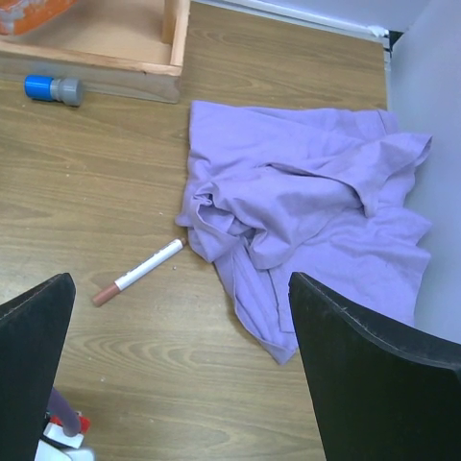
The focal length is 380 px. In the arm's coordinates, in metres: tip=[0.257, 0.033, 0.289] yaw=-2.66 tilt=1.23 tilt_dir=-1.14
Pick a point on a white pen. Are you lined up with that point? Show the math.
White pen: pixel (108, 293)
Spot straight below the gripper: (156, 340)
Error right in the image ≈ -0.054 m
Error up in the image ≈ 0.048 m
Image right, in the arm's axes = (cos(yaw), sin(yaw)) = (cos(-2.66), sin(-2.66)) = (-0.886, -0.463)
Image up, in the arm's axes = (-sin(yaw), cos(yaw)) = (0.463, -0.886)
Move = error right * image right + error up * image up = -0.054 * (-0.886, -0.463) + 0.048 * (0.463, -0.886) = (0.070, -0.018) m
Goal = tip + move = (0.257, 0.033) + (0.070, -0.018) = (0.327, 0.015) m
Distance to move = sqrt(0.070^2 + (-0.018)^2) = 0.072 m
Lined up (within 0.02 m)? 0.072 >= 0.02, so no
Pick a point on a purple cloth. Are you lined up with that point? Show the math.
Purple cloth: pixel (295, 191)
Spot straight below the gripper: (156, 340)
Error right in the image ≈ 0.143 m
Error up in the image ≈ 0.149 m
Image right, in the arm's axes = (cos(yaw), sin(yaw)) = (cos(-2.66), sin(-2.66)) = (-0.886, -0.463)
Image up, in the arm's axes = (-sin(yaw), cos(yaw)) = (0.463, -0.886)
Move = error right * image right + error up * image up = 0.143 * (-0.886, -0.463) + 0.149 * (0.463, -0.886) = (-0.058, -0.198) m
Goal = tip + move = (0.257, 0.033) + (-0.058, -0.198) = (0.199, -0.165) m
Distance to move = sqrt((-0.058)^2 + (-0.198)^2) = 0.206 m
Lined up (within 0.02 m)? 0.206 >= 0.02, so no
